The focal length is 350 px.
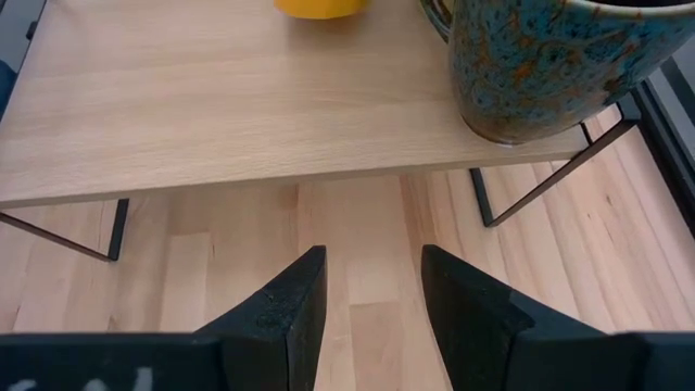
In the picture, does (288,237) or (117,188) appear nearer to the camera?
(117,188)

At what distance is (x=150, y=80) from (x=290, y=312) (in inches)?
10.16

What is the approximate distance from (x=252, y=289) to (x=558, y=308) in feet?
0.941

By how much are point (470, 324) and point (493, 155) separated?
174 millimetres

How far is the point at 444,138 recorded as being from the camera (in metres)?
0.230

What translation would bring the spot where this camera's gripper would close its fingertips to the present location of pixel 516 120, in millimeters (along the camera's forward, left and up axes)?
(79, -81, 60)

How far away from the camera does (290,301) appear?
6.9 centimetres

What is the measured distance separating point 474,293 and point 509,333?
0.045 ft

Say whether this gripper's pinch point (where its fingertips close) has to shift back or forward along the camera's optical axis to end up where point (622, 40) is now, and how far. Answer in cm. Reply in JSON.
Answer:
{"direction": "forward", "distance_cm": 2.0}

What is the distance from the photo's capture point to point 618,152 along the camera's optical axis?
0.383 meters

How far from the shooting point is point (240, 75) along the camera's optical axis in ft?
0.844

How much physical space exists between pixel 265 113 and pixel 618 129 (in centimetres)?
21.7

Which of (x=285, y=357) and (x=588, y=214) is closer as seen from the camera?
(x=285, y=357)

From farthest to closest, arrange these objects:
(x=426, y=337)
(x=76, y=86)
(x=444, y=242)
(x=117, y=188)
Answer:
(x=444, y=242)
(x=426, y=337)
(x=76, y=86)
(x=117, y=188)

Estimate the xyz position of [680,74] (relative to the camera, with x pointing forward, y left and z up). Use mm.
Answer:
(396, -378, 140)

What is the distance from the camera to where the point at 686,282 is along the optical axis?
1.070ft

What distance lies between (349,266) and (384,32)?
21.0 cm

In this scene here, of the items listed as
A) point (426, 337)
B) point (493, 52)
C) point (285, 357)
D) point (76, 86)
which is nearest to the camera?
point (285, 357)

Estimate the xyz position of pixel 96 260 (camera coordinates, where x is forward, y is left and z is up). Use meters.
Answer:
(0.357, 0.254, -0.063)

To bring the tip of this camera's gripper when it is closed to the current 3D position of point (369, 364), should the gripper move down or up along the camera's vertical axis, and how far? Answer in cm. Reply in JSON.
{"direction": "down", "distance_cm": 12.8}

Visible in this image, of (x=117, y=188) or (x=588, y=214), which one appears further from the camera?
(x=588, y=214)

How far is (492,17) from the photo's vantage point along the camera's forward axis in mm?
152

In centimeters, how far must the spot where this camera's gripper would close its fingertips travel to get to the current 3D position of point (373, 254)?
24.5

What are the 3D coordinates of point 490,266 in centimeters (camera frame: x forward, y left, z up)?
(34.0, -14.0, -6.6)

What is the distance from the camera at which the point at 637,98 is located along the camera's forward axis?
0.395 meters

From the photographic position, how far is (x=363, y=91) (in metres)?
0.247

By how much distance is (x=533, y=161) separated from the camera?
0.231 m
